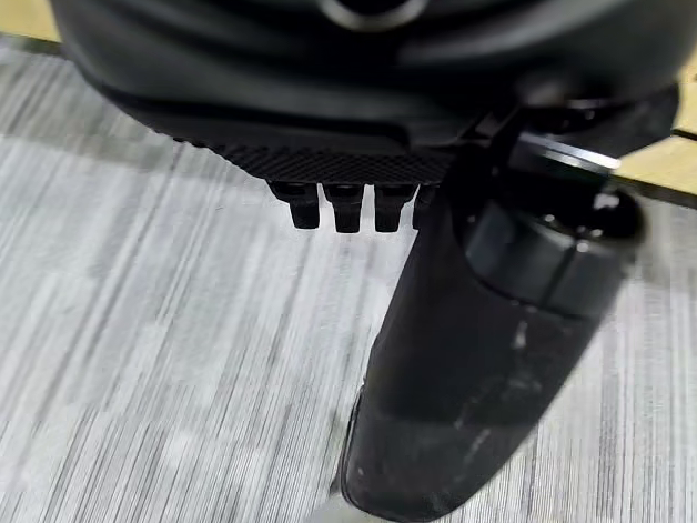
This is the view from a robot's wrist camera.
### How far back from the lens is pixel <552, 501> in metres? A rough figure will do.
0.51 m.

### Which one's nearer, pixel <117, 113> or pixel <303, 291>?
Pixel <303, 291>.

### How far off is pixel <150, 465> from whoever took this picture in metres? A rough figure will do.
0.52 m.

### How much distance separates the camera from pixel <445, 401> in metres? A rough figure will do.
0.06 m.

